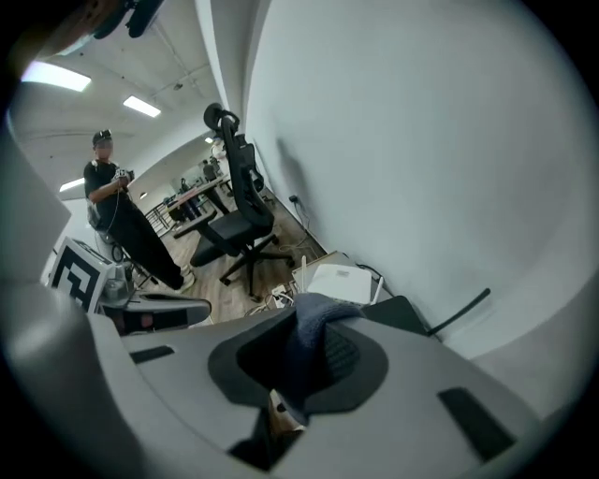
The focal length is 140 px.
How much distance separates the camera from point (293, 240)? [metres] Use a full sentence. The distance between the camera and point (293, 240) comes out to 1.359 m.
Along the viewing direction, how far away is point (245, 226)? [metres] Use a full sentence. Relative to the camera, point (245, 226) sits at a depth of 0.809 m.
Would you say point (243, 195) is behind point (320, 188), depth-wise, from the camera's view? Reply YES or NO. YES
